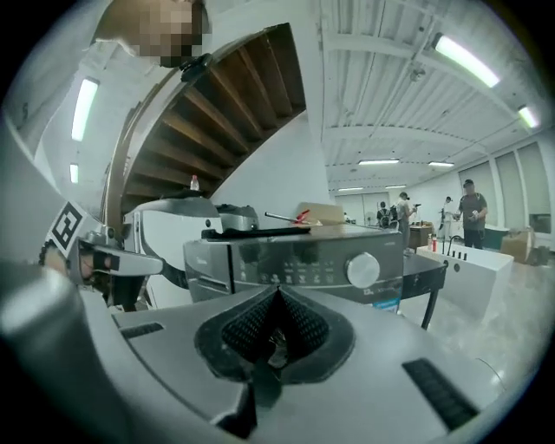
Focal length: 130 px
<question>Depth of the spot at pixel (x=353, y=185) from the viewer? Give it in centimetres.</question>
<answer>396.0</answer>
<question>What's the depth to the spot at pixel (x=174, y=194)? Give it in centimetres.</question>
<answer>64.2</answer>
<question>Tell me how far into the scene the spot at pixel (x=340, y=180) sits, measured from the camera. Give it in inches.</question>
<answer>157.4</answer>
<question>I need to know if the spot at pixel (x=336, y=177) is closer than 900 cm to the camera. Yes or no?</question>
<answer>Yes.</answer>
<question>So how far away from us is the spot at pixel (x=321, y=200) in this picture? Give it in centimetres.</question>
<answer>171.1</answer>
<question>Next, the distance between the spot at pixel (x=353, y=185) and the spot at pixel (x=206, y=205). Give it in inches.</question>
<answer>175.9</answer>
